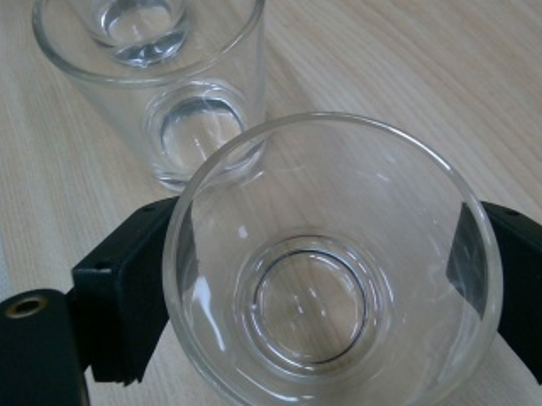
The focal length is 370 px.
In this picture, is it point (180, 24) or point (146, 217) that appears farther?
point (180, 24)

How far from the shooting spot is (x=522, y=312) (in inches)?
2.93

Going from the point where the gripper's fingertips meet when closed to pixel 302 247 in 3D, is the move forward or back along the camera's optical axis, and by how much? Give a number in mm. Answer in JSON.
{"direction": "forward", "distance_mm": 46}

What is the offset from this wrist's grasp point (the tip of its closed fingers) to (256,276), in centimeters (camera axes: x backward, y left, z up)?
(-4.2, 1.9, -2.4)

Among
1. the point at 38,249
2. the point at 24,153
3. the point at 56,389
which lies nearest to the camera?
the point at 56,389

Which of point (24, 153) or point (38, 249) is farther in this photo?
point (24, 153)

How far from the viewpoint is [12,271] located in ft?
0.565

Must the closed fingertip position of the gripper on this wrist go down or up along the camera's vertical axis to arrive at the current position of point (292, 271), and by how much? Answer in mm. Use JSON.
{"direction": "down", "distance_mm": 23}

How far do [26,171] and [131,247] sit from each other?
0.159 meters

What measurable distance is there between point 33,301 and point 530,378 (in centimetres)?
17.1

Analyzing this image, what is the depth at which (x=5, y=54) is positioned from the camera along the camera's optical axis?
230mm

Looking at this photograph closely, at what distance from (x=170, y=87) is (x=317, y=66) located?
0.410ft

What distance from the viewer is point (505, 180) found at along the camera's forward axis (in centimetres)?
17.7

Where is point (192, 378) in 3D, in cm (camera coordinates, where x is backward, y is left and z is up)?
(-14.9, 3.2, -7.1)

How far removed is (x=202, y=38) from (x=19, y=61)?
0.111 meters

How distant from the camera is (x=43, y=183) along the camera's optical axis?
0.626 feet

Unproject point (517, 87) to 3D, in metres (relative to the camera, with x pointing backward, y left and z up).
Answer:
(-0.201, -0.139, 0.066)

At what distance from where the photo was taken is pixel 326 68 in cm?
21.3

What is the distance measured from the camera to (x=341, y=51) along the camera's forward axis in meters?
0.218

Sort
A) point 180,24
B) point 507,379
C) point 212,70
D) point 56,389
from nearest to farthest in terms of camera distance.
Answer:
point 56,389
point 212,70
point 507,379
point 180,24

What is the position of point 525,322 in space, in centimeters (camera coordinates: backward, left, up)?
(-7.4, -5.3, -2.5)

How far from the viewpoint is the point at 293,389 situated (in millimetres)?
127

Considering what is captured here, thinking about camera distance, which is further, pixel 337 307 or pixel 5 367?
pixel 337 307

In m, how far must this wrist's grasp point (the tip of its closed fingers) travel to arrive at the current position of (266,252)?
0.047

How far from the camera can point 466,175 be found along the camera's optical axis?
0.589ft

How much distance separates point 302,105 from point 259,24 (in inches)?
3.36
